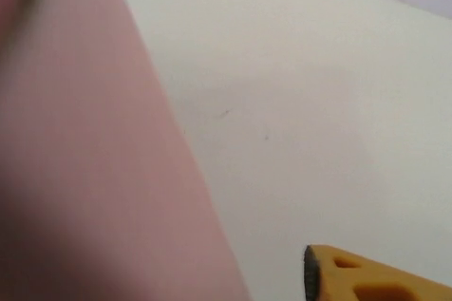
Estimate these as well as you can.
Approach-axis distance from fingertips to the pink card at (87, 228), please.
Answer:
approx. 4.7 inches
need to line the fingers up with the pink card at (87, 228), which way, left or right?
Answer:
left
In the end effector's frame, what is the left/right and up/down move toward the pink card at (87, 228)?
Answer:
4.5 inches to the left, 3.7 inches down
